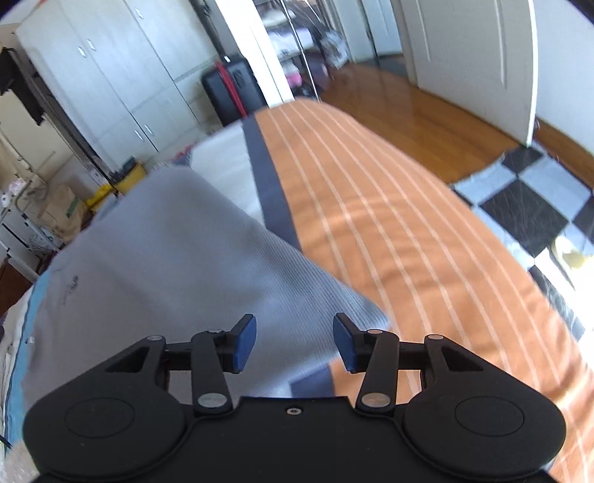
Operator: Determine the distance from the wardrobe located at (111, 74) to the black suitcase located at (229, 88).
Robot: 39.0 inches.
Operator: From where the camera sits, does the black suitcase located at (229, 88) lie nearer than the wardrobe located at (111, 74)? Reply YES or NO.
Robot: YES.
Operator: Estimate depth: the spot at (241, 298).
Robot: 10.1 inches.
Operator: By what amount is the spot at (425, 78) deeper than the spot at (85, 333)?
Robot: 33.7 inches.
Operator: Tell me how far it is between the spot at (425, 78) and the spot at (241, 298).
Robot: 64.2 inches.
